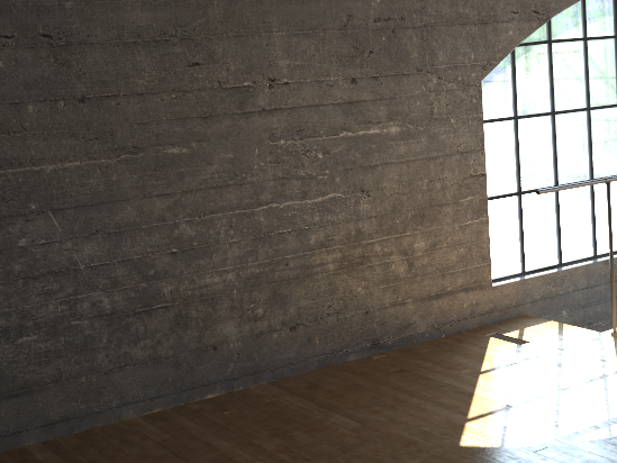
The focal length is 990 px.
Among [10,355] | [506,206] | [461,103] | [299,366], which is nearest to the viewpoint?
[10,355]

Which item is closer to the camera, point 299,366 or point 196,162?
point 196,162

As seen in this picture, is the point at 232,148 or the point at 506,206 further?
the point at 506,206

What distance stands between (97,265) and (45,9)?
1.15m

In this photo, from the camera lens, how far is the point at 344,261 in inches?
204

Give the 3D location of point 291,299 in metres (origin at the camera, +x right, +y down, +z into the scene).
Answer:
(-0.09, 0.33, 5.01)

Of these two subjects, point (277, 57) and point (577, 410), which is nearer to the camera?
point (577, 410)

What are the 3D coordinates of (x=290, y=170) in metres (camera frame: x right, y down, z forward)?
(-0.09, -0.30, 4.93)

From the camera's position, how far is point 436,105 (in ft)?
17.8

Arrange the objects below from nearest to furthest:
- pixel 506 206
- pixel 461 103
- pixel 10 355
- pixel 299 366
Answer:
pixel 10 355
pixel 299 366
pixel 461 103
pixel 506 206

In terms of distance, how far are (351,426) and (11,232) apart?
1.66m

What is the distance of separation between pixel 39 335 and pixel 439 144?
2.42 meters

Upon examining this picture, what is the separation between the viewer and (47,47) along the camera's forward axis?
13.5 ft

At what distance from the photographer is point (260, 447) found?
4.17 m

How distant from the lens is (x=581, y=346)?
5335 millimetres

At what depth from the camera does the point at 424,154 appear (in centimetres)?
542

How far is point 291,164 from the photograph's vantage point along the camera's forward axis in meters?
4.93

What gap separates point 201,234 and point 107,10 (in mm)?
1135

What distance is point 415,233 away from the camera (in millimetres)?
5439

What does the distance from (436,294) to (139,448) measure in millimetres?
2039

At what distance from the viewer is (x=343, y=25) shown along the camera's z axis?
16.5 feet

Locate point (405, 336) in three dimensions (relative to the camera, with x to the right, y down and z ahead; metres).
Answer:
(0.51, 0.55, 5.47)

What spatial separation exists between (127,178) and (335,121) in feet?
3.90
